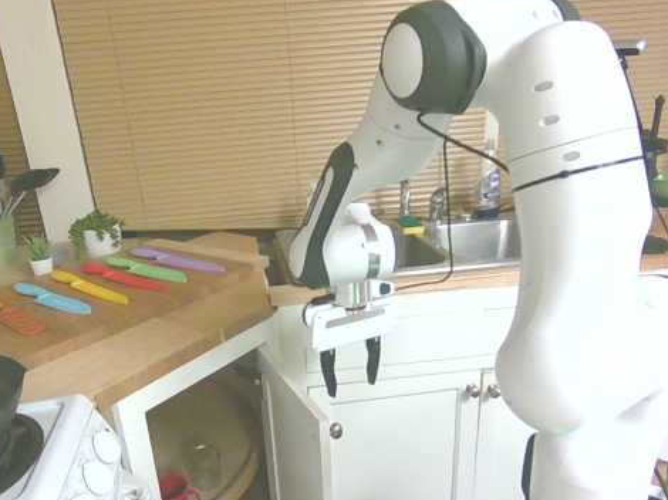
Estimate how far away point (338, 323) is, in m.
1.01
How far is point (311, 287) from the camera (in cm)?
88.9
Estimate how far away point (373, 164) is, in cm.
72.8
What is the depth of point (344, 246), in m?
0.87
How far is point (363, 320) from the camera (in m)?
1.03
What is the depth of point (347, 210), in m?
0.95
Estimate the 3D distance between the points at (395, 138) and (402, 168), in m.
0.05
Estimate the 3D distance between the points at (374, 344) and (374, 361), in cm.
3.4
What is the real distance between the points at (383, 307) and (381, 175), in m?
0.37
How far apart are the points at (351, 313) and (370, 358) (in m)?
0.11
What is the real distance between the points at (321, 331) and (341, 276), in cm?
14.4
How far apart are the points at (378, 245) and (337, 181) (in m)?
0.16
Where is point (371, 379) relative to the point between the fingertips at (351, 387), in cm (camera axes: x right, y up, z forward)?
4.0, 1.2, 1.0
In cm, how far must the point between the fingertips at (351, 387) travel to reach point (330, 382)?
5.5
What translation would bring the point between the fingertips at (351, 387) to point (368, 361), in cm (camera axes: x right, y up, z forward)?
3.4, 4.8, 0.8
